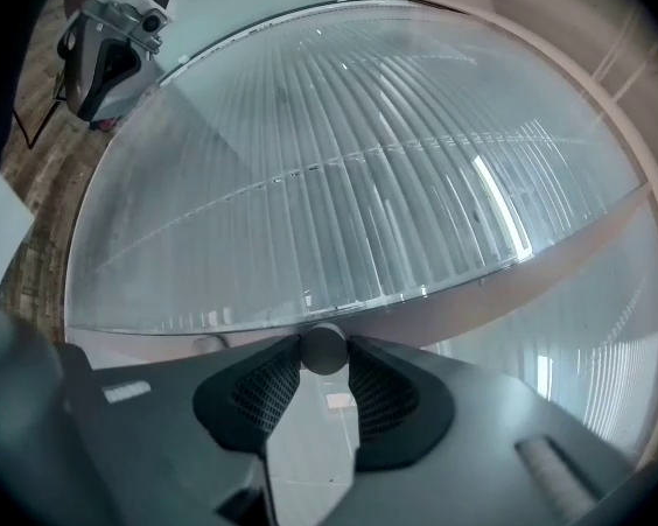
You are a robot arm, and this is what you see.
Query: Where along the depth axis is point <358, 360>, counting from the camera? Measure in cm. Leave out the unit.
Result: 9.1
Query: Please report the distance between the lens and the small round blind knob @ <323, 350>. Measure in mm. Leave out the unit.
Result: 104
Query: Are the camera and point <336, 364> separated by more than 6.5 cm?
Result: yes
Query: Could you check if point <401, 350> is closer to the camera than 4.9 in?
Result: yes
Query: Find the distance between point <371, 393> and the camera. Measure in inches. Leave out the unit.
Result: 3.0
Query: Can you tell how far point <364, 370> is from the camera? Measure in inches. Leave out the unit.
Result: 3.3
